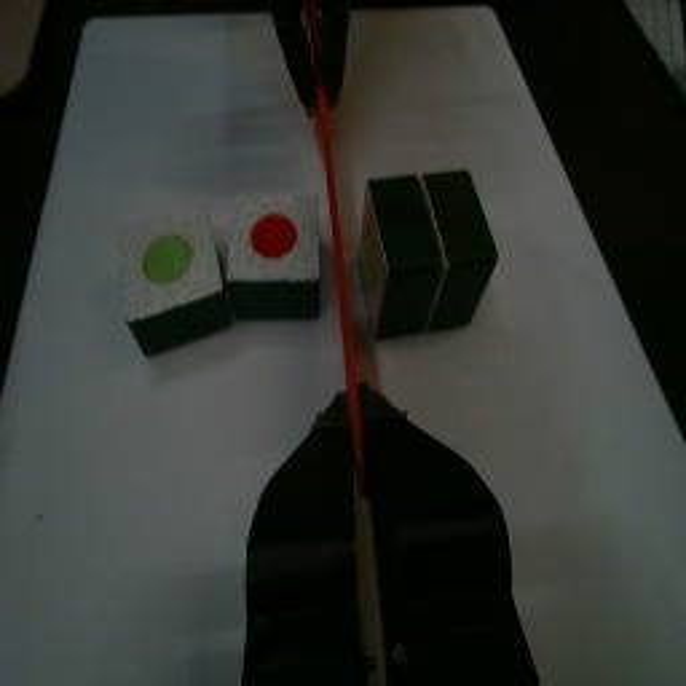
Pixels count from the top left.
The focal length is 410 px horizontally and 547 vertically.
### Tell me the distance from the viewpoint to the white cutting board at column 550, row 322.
about 0.179m

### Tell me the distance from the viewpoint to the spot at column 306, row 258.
about 0.159m

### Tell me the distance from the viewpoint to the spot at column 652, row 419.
about 0.163m

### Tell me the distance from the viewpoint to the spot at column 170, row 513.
about 0.142m

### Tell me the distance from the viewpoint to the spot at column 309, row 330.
about 0.171m

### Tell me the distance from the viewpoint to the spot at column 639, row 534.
about 0.146m

